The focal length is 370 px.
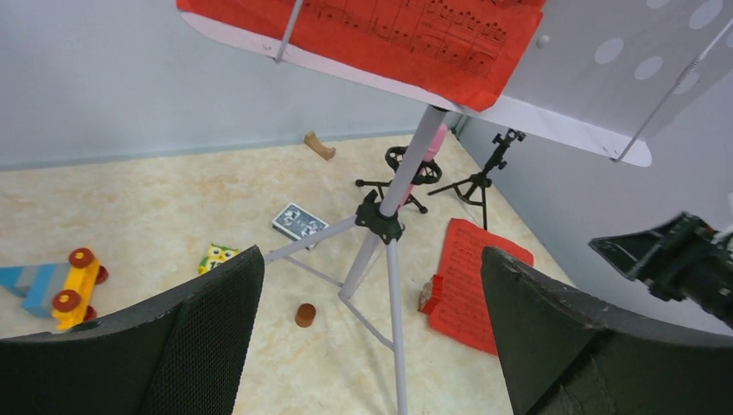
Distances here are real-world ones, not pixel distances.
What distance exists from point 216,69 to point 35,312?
0.465 meters

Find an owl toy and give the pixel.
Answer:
[218, 257]

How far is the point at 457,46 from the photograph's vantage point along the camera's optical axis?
239mm

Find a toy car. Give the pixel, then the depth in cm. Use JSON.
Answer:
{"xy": [64, 281], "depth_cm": 49.7}

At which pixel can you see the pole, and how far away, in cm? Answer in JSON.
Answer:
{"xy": [361, 261], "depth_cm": 53.0}

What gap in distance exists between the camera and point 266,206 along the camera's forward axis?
0.730m

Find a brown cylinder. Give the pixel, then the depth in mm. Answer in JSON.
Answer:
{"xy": [304, 316], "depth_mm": 584}

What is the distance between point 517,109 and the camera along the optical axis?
0.294m

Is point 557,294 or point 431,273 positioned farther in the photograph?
point 431,273

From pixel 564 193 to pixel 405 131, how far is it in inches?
17.01

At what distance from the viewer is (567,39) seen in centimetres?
26.0

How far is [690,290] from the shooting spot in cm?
41.7

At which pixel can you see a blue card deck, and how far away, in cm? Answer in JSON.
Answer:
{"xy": [299, 220], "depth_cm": 70.9}

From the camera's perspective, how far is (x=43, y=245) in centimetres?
56.1

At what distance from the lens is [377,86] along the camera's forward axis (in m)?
0.245

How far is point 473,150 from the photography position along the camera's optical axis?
1.110 metres

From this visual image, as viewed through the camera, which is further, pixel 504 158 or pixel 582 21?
pixel 504 158

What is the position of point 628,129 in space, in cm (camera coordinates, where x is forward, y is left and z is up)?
(33.3, -23.1, 7.1)

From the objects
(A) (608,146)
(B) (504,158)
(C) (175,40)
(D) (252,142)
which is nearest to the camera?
(A) (608,146)

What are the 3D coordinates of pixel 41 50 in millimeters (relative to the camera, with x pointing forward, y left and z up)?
(539, 484, 229)

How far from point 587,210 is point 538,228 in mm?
138

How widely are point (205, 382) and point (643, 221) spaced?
886 mm
